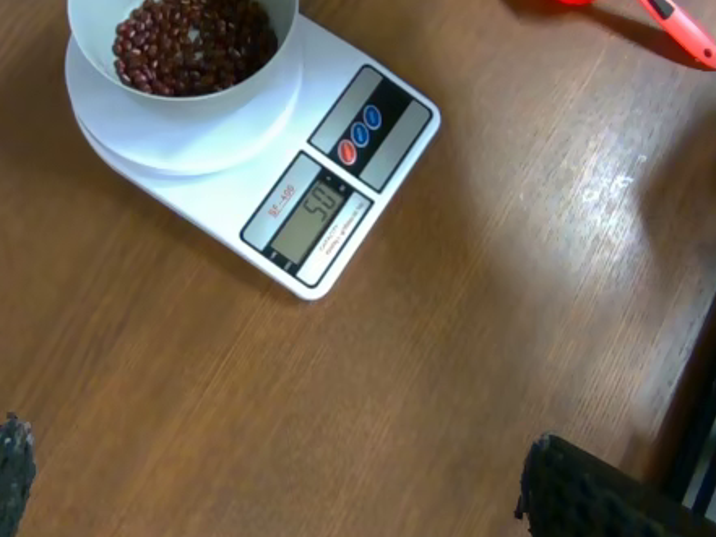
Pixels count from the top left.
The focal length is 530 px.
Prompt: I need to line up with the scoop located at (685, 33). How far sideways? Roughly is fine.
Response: 28 cm right

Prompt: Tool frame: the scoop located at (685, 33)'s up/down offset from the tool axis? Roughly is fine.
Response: 6 cm up

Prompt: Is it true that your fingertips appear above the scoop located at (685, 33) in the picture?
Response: nope

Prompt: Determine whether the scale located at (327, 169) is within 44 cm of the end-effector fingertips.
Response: yep

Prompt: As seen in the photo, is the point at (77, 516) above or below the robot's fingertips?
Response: below

